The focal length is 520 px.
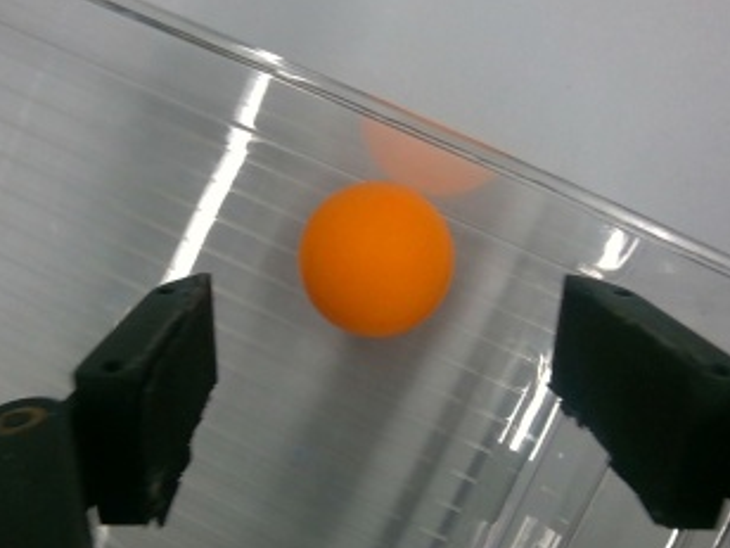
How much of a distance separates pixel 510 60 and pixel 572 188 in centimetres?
4.4

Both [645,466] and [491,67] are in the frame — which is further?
[491,67]

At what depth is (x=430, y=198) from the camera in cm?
16.2

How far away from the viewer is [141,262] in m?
0.17

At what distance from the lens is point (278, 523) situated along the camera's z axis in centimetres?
16.9

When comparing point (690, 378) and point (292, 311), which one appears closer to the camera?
point (690, 378)

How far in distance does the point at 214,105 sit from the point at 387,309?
0.09 m

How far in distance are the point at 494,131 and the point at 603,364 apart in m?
0.09

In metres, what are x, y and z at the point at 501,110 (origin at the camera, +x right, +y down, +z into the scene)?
(0.042, -0.050, 0.161)

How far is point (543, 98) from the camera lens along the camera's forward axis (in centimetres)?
16.0

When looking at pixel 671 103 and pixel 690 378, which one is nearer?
pixel 690 378

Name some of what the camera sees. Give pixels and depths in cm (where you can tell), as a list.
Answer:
- orange ball (378, 257): 12.3 cm
- clear plastic box (55, 190)

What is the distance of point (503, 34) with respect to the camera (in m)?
0.16

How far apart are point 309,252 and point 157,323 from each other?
2.09 inches

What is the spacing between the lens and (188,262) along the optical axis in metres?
0.17

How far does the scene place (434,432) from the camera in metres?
0.17

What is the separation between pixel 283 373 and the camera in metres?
0.17

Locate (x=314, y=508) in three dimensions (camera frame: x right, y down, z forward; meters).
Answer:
(-0.017, 0.077, 0.168)
